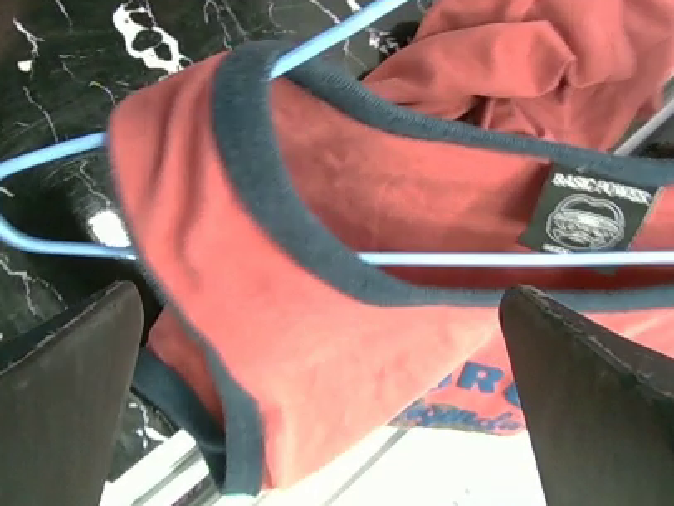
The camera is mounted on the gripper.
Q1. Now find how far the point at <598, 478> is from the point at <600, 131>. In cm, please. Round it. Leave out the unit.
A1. 40

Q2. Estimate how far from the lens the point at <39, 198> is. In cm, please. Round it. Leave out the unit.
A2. 31

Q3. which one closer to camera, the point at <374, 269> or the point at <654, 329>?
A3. point at <374, 269>

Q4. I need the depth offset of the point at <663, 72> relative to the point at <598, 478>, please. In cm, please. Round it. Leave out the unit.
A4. 37

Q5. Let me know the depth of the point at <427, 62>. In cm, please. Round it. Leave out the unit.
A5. 37

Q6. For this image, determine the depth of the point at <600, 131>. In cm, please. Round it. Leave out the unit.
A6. 46

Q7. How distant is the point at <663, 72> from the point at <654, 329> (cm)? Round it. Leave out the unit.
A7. 29

